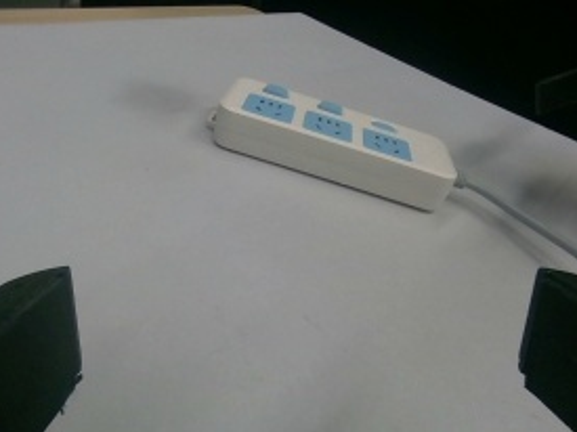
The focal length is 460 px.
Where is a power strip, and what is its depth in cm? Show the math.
Position in the image: (282, 126)
Opposite edges: (218, 105), (454, 179)
Apparent size = sqrt((454 - 218)**2 + (179 - 105)**2) = 247 px
Actual size ~ 16.3 cm
Depth = focal length * actual size / apparent size = 460 * 16.3 / 247 = 30.4 cm
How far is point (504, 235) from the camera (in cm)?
31.8
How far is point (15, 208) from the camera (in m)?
0.225
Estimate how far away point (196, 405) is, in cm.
17.0
